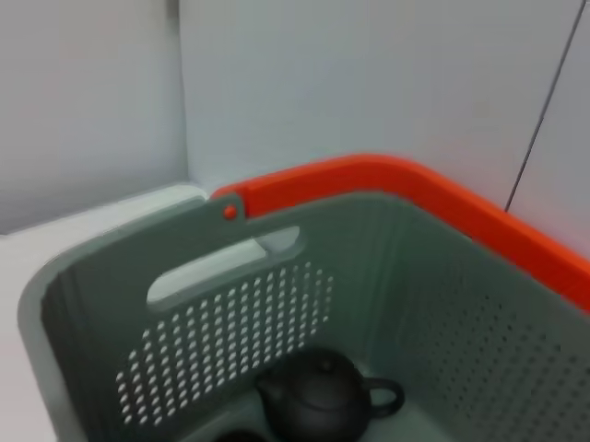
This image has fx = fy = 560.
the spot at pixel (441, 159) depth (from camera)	37.7 cm.
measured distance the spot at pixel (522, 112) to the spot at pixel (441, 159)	6.8 cm.
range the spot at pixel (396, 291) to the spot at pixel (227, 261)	20.9 cm.
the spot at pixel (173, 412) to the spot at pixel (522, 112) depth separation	7.3 cm.
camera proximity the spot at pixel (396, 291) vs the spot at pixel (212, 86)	The spot at pixel (396, 291).
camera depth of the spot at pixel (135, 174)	68.3 cm.
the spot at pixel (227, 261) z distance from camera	56.9 cm.
